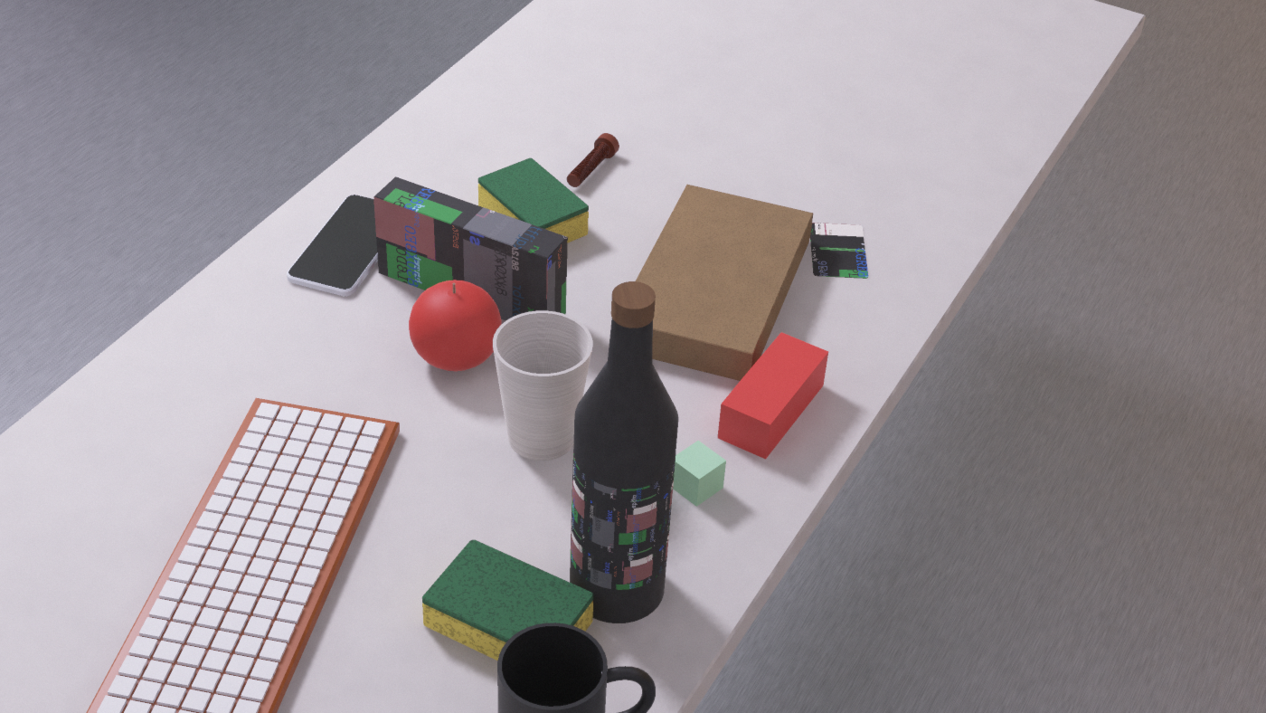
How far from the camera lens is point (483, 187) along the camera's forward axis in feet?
5.740

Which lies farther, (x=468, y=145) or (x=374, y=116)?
(x=374, y=116)

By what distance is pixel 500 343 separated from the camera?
4.823 ft

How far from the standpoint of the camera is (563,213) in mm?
1713

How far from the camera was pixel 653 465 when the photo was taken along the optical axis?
49.91 inches

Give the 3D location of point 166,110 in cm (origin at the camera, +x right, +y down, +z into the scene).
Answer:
(-82.5, -43.5, 311.0)

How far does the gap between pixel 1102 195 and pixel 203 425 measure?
1958 mm

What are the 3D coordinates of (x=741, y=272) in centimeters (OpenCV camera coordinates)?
(10.3, -7.9, 165.5)

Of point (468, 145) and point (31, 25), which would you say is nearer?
point (468, 145)

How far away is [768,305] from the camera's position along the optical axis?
63.79 inches

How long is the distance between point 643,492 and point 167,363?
1.729 feet

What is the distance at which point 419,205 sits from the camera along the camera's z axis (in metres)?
1.618

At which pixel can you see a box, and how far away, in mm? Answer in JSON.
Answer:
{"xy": [722, 279], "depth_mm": 1646}

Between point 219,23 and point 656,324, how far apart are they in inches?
79.27

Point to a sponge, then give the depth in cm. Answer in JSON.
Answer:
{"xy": [534, 199], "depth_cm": 172.7}

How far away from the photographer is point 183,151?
302.0 cm

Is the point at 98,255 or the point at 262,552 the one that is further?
the point at 98,255

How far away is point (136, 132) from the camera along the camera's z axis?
305.6 centimetres

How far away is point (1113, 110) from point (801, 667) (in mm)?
1482
